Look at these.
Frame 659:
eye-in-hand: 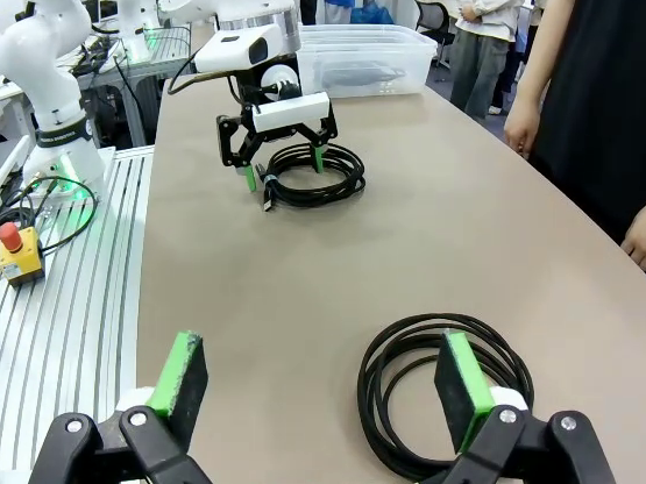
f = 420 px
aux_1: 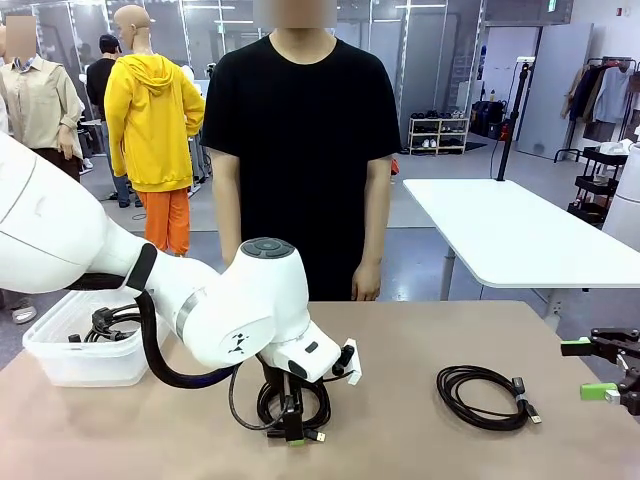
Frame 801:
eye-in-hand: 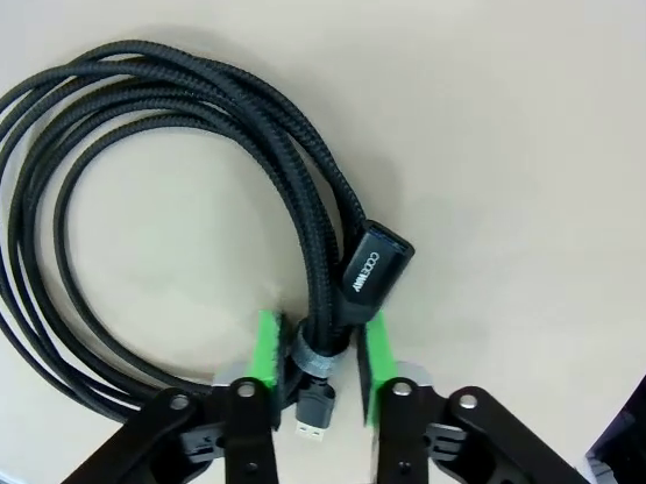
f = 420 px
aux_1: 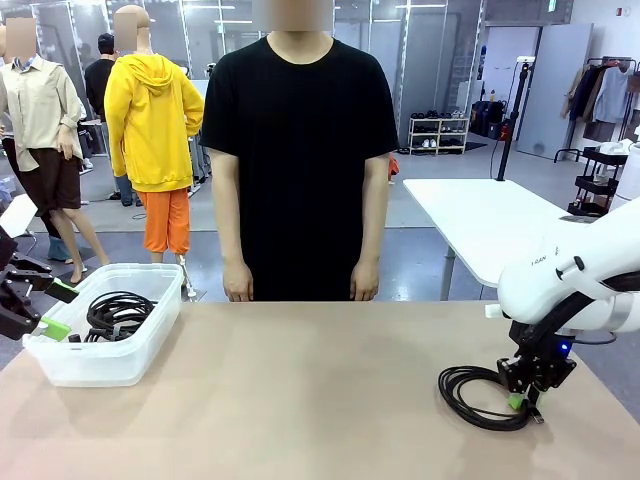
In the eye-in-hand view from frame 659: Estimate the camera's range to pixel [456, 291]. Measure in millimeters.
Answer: 421 mm
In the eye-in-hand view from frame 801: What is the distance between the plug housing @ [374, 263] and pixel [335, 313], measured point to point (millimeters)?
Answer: 23 mm
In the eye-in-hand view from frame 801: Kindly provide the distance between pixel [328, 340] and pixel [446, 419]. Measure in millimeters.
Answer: 55 mm
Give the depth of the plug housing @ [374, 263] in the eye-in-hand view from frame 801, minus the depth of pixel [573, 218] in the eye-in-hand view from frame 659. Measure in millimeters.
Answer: -397 mm
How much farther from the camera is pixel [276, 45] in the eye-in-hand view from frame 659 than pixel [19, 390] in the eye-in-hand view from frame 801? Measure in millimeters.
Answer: 214 mm
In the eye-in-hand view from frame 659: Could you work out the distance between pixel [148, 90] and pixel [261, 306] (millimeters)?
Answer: 1894 mm
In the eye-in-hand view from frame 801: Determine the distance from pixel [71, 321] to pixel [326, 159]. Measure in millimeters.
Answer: 135 mm
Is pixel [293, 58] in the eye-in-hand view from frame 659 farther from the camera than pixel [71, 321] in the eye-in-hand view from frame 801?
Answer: yes
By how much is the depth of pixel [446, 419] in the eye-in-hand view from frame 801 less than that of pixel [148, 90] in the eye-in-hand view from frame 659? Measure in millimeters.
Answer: 1802 mm
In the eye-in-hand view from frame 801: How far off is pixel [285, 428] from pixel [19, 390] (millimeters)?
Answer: 160 mm
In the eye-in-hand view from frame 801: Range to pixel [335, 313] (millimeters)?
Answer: 140 mm
